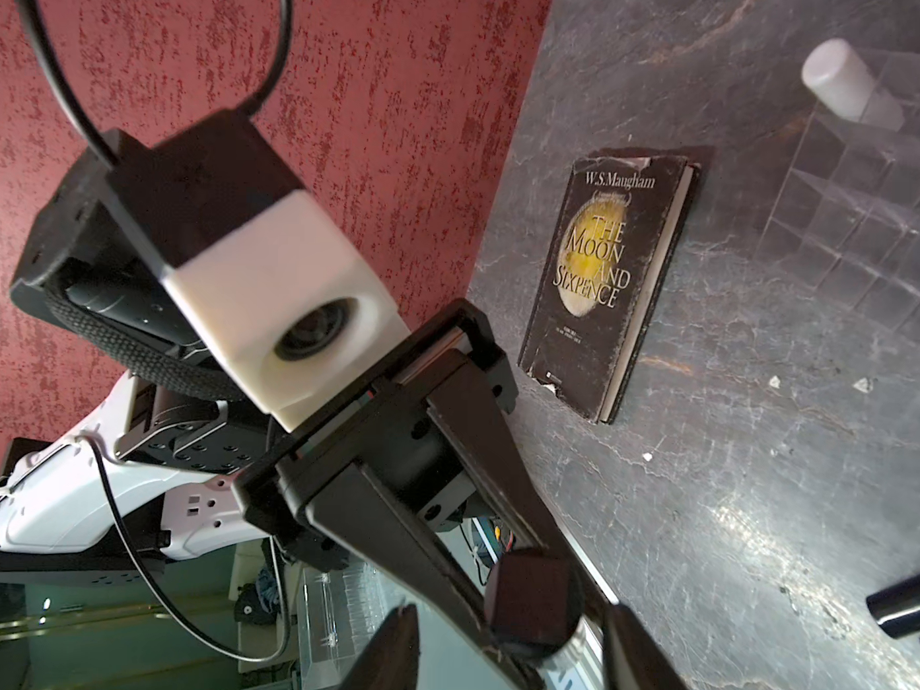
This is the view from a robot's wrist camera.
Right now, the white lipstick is 10 inches from the gripper tips.
